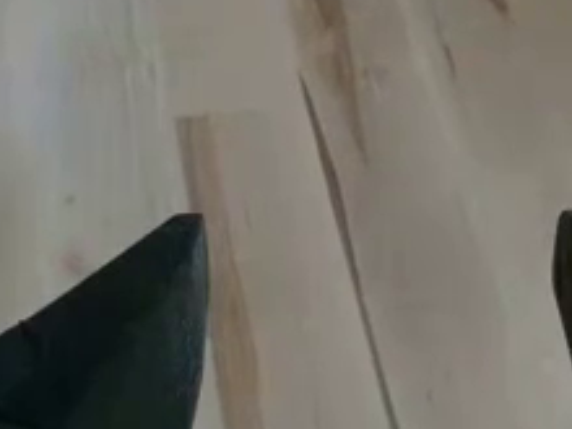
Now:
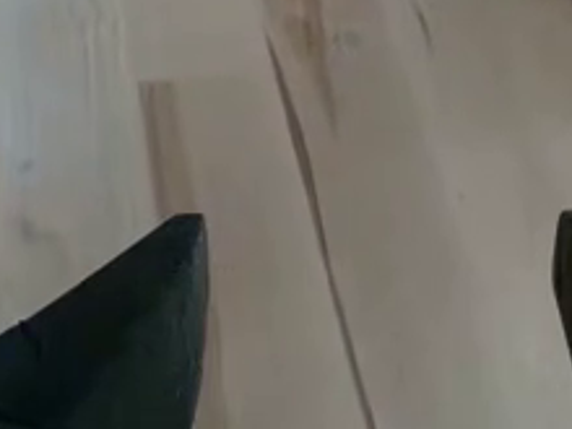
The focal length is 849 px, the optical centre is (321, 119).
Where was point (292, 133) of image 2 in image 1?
[324, 167]
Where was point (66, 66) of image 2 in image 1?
[106, 101]
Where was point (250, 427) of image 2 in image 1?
out of view
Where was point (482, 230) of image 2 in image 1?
[507, 262]
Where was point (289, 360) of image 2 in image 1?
[324, 390]
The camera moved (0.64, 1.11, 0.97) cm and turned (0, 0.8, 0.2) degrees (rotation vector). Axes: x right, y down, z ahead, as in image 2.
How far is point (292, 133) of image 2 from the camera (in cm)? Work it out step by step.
Same point in image 1: (324, 167)
Lens distortion: small
With the camera's turn undone = (324, 167) rotated by (0, -0.8, -0.2) degrees = (312, 167)
Parallax in y = 167 - 133 = 34 px
Pixels from centre = 167 - 119 = 48 px
Depth = (focal length * move down - pixels from centre * move ahead) / parallax = (849 * 1.11 - 48 * 0.97) / 34 = (942.39 - 46.56) / 34 = 895.83 / 34 = 26.3 cm
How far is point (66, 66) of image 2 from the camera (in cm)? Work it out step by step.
Same point in image 1: (106, 101)
Lens distortion: small
With the camera's turn undone = (106, 101) rotated by (0, -0.8, -0.2) degrees = (93, 102)
Parallax in y = 102 - 66 = 36 px
Pixels from centre = 102 - 119 = -17 px
Depth = (focal length * move down - pixels from centre * move ahead) / parallax = (849 * 1.11 - (-17) * 0.97) / 36 = (942.39 - (-16.49)) / 36 = 958.88 / 36 = 26.6 cm
